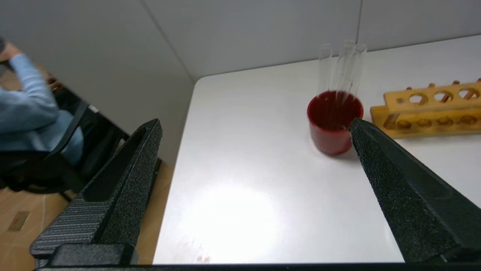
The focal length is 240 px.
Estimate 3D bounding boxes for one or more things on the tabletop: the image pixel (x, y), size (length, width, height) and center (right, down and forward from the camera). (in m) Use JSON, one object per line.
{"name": "red cup", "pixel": [330, 114], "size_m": [0.088, 0.076, 0.093], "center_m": [0.156, -0.014, 0.413]}

